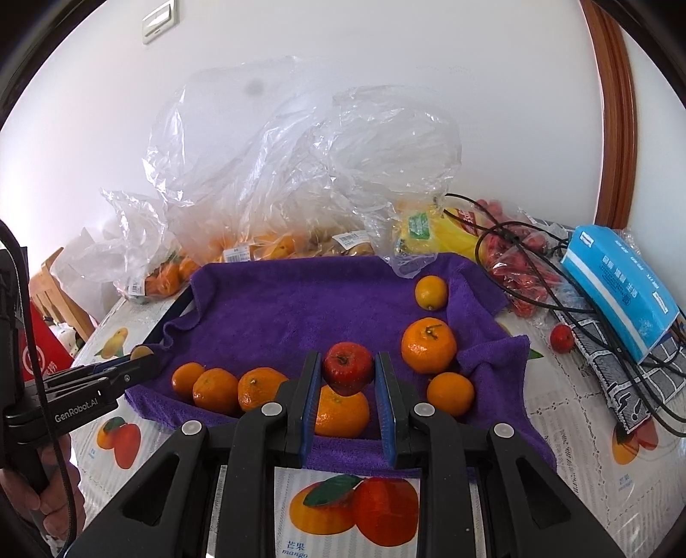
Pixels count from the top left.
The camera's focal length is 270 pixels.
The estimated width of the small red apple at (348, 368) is 22 mm.
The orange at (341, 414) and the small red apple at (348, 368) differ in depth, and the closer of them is the small red apple.
